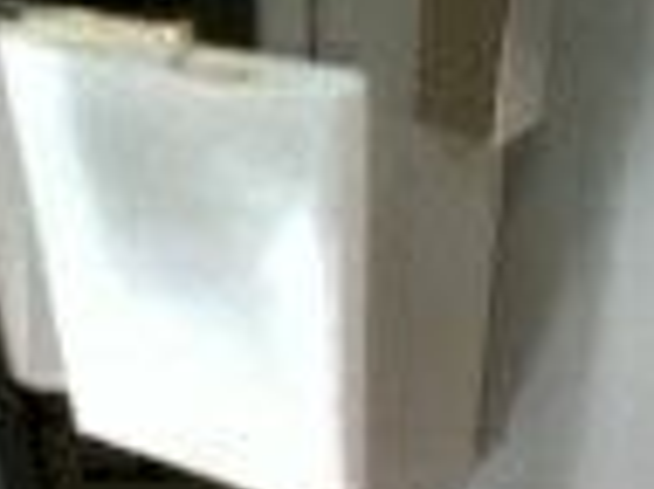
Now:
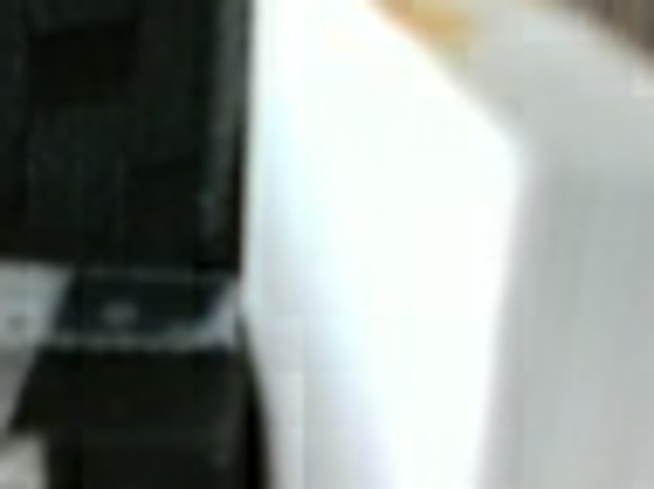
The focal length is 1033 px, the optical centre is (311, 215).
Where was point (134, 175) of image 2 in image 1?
out of view
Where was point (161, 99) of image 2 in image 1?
out of view
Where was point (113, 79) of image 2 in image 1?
out of view
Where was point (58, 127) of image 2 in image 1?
out of view
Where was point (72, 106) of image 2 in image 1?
out of view
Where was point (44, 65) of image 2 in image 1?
out of view
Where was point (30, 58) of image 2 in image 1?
out of view
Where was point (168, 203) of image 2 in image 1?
out of view
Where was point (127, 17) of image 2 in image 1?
out of view
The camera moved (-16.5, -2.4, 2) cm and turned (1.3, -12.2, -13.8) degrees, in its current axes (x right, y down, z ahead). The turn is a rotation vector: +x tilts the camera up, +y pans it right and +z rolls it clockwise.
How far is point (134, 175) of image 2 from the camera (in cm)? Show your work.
Match in image 1: out of view, so can't triangulate
Depth by eye ≈ 35.1 cm
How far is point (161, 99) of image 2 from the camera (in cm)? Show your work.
Match in image 1: out of view, so can't triangulate
Depth by eye ≈ 33.8 cm
